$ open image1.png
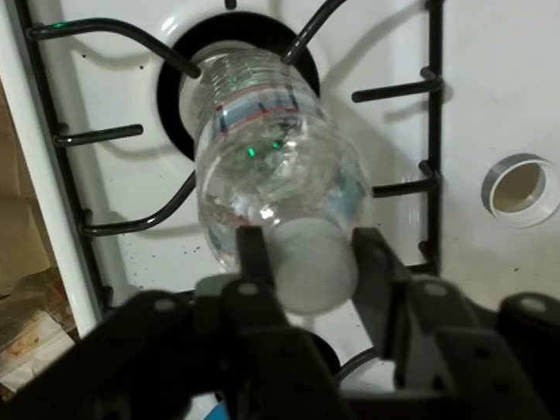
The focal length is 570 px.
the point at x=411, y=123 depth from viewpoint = 367 millimetres
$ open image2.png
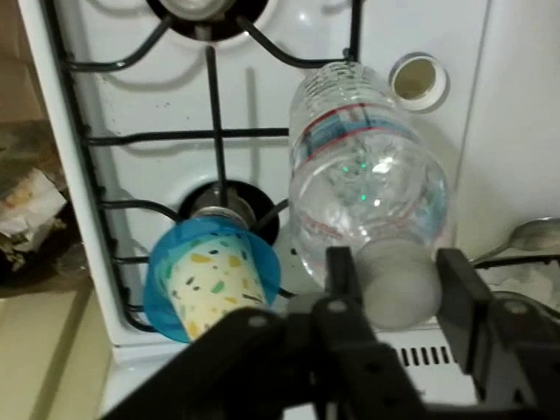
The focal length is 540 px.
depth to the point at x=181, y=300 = 425 millimetres
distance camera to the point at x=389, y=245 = 167 millimetres
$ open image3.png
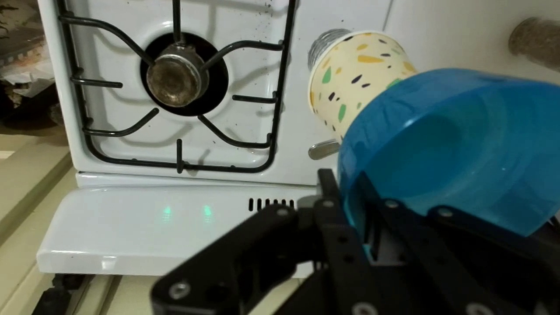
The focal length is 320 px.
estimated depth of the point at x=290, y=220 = 115 millimetres
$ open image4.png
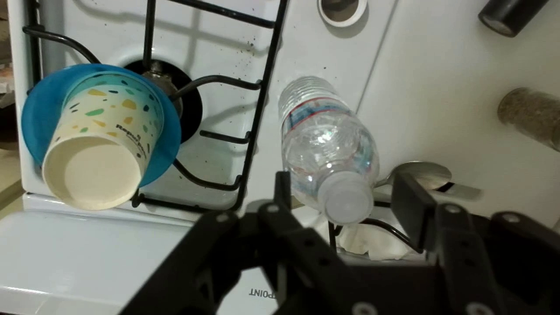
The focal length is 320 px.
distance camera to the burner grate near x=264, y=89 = 336 millimetres
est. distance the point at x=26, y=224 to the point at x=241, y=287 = 246 millimetres
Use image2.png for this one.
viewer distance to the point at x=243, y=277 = 422 millimetres
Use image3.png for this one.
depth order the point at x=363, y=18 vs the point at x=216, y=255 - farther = the point at x=363, y=18
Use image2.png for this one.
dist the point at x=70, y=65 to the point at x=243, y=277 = 212 millimetres
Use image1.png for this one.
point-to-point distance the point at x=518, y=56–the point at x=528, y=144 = 55 millimetres
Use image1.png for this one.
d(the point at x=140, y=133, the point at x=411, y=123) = 168 millimetres
